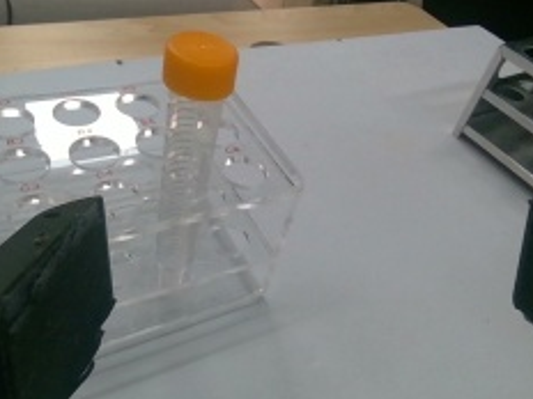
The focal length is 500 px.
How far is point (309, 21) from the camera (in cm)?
50.5
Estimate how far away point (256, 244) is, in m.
0.203
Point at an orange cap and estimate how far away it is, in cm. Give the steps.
Pixel: (198, 51)
Opposite edges: (164, 66), (235, 66)
Apparent span = 235 - 164 = 71 px
True span ≈ 1.9 cm
Distance from the camera = focal length · true span / apparent span = 500 · 1.9 / 71 = 13.4 cm
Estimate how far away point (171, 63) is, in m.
0.136
